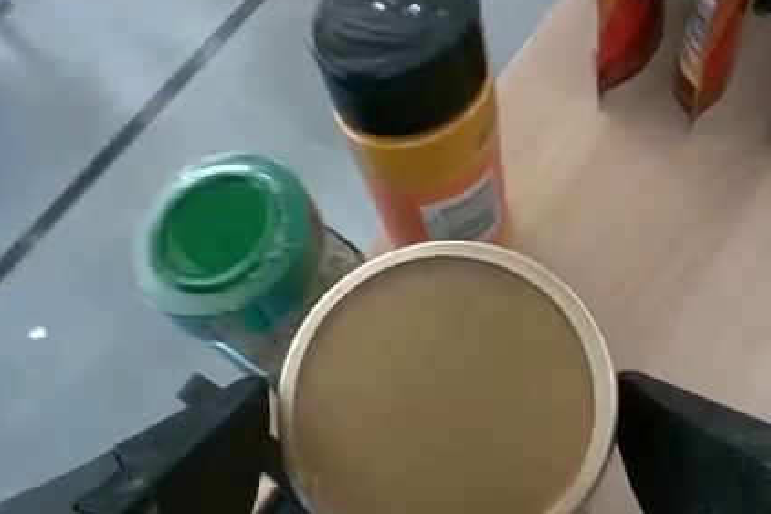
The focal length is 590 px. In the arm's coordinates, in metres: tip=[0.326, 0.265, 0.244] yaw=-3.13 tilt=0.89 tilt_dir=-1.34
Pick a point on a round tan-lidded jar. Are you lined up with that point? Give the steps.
Round tan-lidded jar: at (446, 383)
Going straight down, the gripper lands at: (434, 396)
Offset right in the image ≈ 0.004 m
Offset up in the image ≈ -0.002 m
Image right, in the arm's axes = (cos(yaw), sin(yaw)) = (cos(-3.13), sin(-3.13)) = (-1.000, -0.012)
Image up, in the arm's axes = (-sin(yaw), cos(yaw)) = (0.012, -1.000)
Move = offset right * image right + offset up * image up = 0.004 * (-1.000, -0.012) + (-0.002) * (0.012, -1.000) = (-0.004, 0.002) m
Target = tip + move = (0.326, 0.265) + (-0.004, 0.002) = (0.322, 0.267) m
Distance to move = sqrt((-0.004)^2 + 0.002^2) = 0.004 m
Lined up (within 0.02 m)? 0.004 < 0.02, so yes
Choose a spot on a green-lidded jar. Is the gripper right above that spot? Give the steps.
Green-lidded jar: at (240, 260)
Going straight down, the gripper lands at: (434, 396)
Offset right in the image ≈ -0.042 m
Offset up in the image ≈ 0.033 m
Image right, in the arm's axes = (cos(yaw), sin(yaw)) = (cos(-3.13), sin(-3.13)) = (-1.000, -0.012)
Image up, in the arm's axes = (-sin(yaw), cos(yaw)) = (0.012, -1.000)
Move = offset right * image right + offset up * image up = -0.042 * (-1.000, -0.012) + 0.033 * (0.012, -1.000) = (0.042, -0.032) m
Target = tip + move = (0.326, 0.265) + (0.042, -0.032) = (0.368, 0.233) m
Distance to move = sqrt(0.042^2 + (-0.032)^2) = 0.053 m
Lined up (within 0.02 m)? 0.053 >= 0.02, so no
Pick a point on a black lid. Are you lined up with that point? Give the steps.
Black lid: at (399, 48)
Going straight down, the gripper lands at: (434, 396)
Offset right in the image ≈ -0.003 m
Offset up in the image ≈ 0.084 m
Image right, in the arm's axes = (cos(yaw), sin(yaw)) = (cos(-3.13), sin(-3.13)) = (-1.000, -0.012)
Image up, in the arm's axes = (-sin(yaw), cos(yaw)) = (0.012, -1.000)
Move = offset right * image right + offset up * image up = -0.003 * (-1.000, -0.012) + 0.084 * (0.012, -1.000) = (0.004, -0.084) m
Target = tip + move = (0.326, 0.265) + (0.004, -0.084) = (0.330, 0.181) m
Distance to move = sqrt(0.004^2 + (-0.084)^2) = 0.084 m
Lined up (within 0.02 m)? 0.084 >= 0.02, so no
